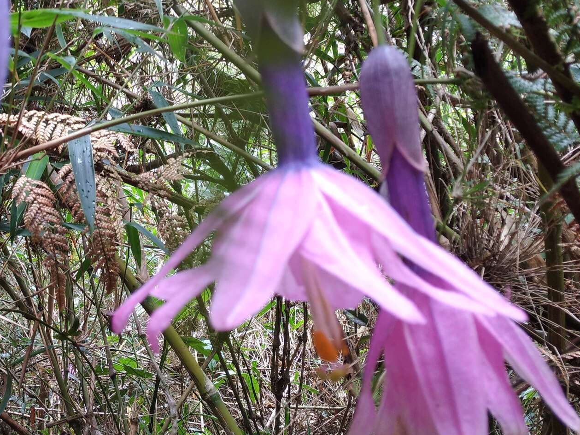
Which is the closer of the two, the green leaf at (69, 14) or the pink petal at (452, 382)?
the pink petal
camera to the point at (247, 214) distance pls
roughly 10.5 in
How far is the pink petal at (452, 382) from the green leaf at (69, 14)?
roughly 10.5 in
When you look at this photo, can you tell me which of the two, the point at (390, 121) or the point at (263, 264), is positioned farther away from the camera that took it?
the point at (390, 121)
